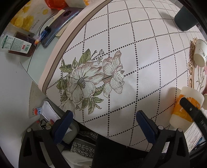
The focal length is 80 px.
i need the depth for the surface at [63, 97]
approx. 16.8 cm
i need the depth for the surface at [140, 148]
approx. 15.1 cm
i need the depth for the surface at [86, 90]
approx. 15.9 cm
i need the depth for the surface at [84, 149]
approx. 47.8 cm
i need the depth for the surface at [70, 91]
approx. 16.5 cm
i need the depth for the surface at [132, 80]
approx. 14.6 cm
